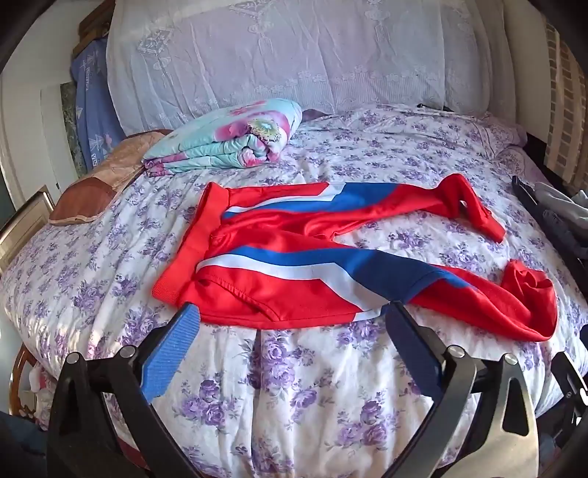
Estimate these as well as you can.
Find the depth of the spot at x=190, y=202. 41.8 cm
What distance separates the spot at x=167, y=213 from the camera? 40.2 cm
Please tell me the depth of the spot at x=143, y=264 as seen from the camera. 28.9 cm
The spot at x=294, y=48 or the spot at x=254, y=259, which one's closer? the spot at x=254, y=259
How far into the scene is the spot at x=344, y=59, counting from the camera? 62.2 cm
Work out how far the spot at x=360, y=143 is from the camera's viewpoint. 63.8 cm
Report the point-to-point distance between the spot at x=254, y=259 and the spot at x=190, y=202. 24.6 cm
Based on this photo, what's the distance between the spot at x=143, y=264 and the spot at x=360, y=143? 65.6 cm
